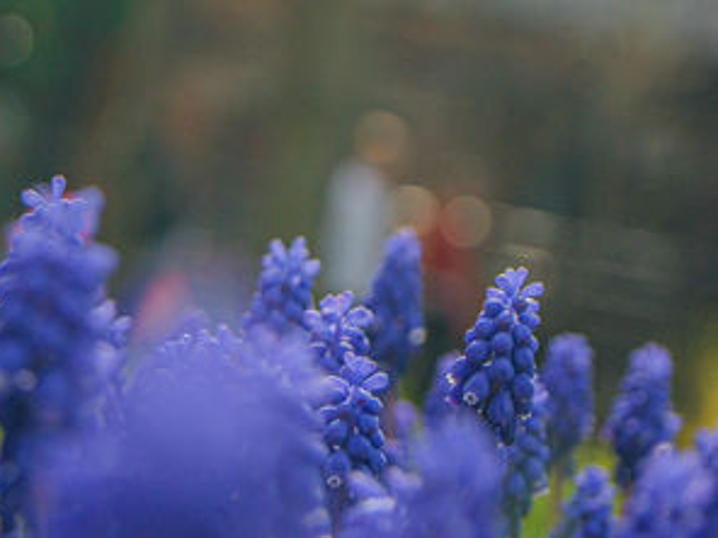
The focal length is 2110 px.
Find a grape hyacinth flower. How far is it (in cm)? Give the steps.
Pixel: (42, 355)
Edge pixels: (13, 536), (59, 236)
Span in pixels = √((59 - 13)² + (536 - 236)²) = 304 px
True span ≈ 4.4 cm
Depth = focal length · true span / span in pixels = 2110 · 4.4 / 304 = 30.5 cm
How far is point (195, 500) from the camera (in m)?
0.289
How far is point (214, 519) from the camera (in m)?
0.291
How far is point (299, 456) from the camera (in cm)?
30.3
